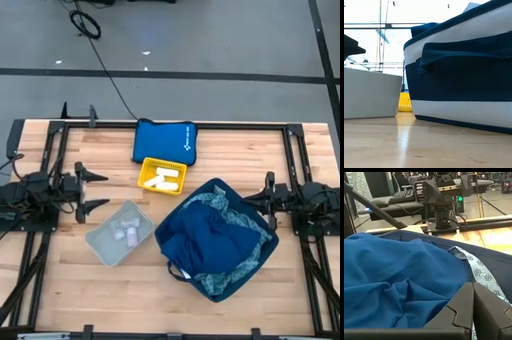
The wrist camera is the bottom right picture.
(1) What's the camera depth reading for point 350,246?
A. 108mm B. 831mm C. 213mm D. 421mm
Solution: C
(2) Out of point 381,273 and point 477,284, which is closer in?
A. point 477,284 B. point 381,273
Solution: A
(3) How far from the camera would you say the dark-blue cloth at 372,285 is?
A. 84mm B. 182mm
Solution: B
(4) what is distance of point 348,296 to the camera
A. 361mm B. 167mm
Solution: B
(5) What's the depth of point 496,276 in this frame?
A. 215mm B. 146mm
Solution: A
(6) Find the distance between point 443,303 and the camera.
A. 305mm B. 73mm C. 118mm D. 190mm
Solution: D
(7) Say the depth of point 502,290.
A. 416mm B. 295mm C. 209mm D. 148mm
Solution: C
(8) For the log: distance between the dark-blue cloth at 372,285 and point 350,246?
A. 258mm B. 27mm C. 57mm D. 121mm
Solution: C
